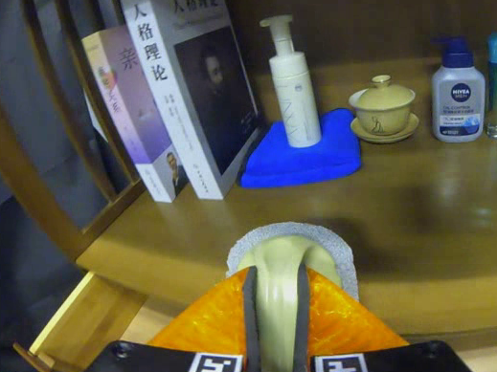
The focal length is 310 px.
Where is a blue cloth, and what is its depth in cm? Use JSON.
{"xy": [282, 165], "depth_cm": 34.5}
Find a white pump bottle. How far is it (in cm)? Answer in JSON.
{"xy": [287, 63], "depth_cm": 33.6}
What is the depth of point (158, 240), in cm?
29.7
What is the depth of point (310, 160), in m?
0.339
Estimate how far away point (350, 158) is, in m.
0.328
